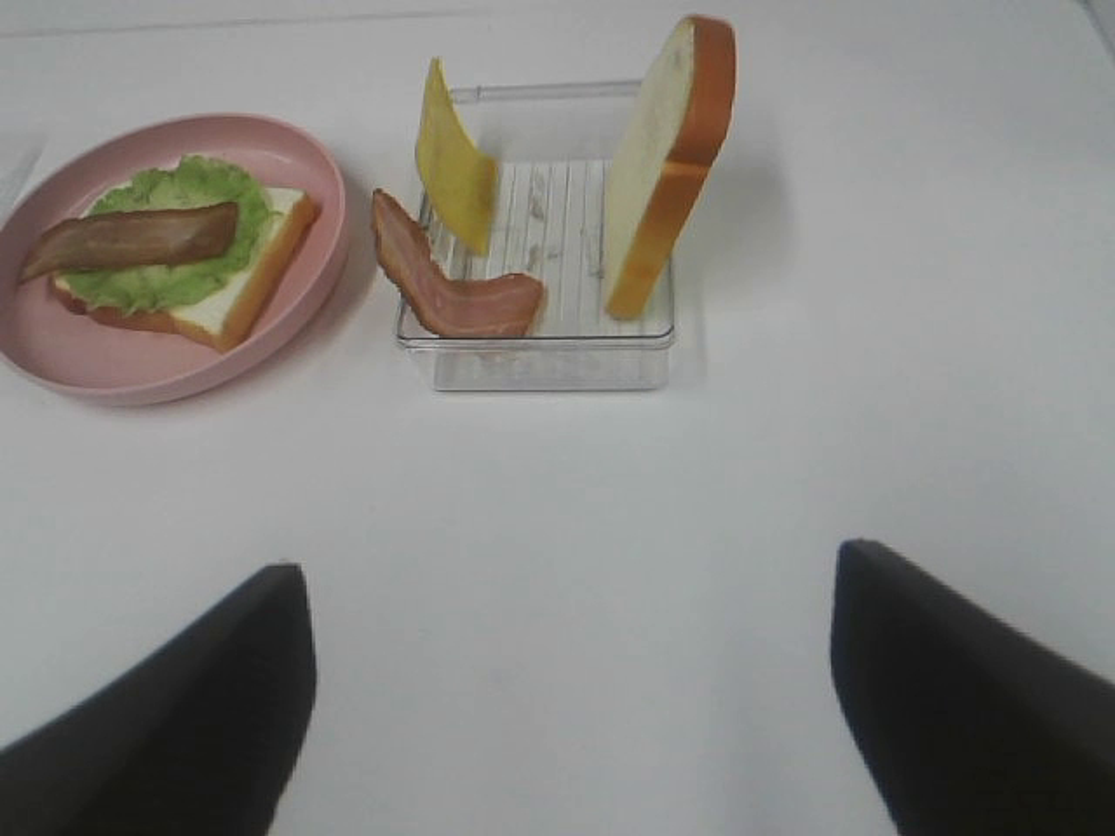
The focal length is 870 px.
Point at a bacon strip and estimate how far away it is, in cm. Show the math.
Position in the image: (161, 235)
Edge pixels: (30, 250), (233, 228)
Apparent size = sqrt((233 - 30)^2 + (250 - 228)^2) = 204 px
Physical size ≈ 12.0 cm
Distance = focal length * physical size / apparent size = 870 * 12.0 / 204 = 51.2 cm
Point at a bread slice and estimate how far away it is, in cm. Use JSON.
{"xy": [675, 131], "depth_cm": 37.5}
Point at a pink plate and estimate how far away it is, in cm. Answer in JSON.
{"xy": [91, 361], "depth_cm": 47.1}
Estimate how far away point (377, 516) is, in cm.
41.0
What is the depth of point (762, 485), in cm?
40.0
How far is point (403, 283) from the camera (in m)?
0.410
